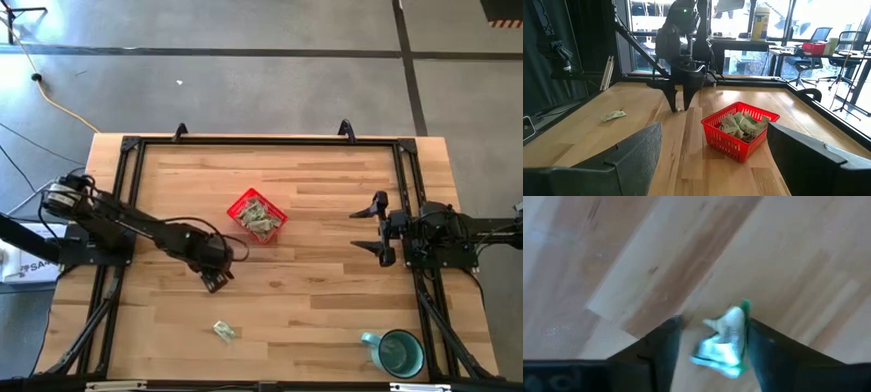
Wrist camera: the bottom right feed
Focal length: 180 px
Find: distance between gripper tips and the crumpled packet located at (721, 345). The crumpled packet located at (721, 345) is 13mm away.
